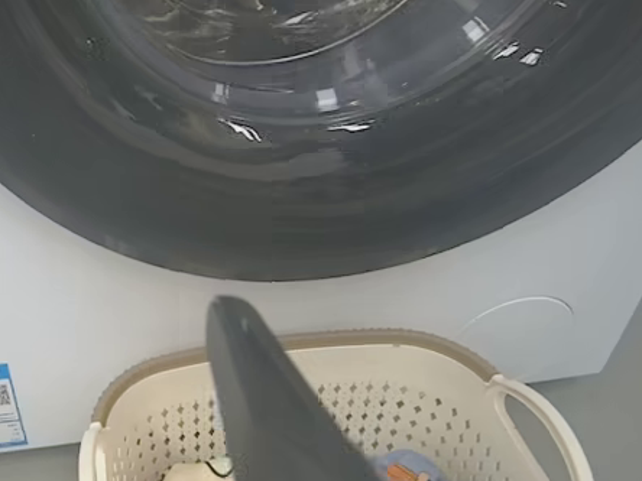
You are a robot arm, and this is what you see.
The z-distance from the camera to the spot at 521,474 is 0.53 meters.
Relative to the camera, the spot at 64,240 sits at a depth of 0.45 meters.
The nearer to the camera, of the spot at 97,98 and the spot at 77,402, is the spot at 97,98.
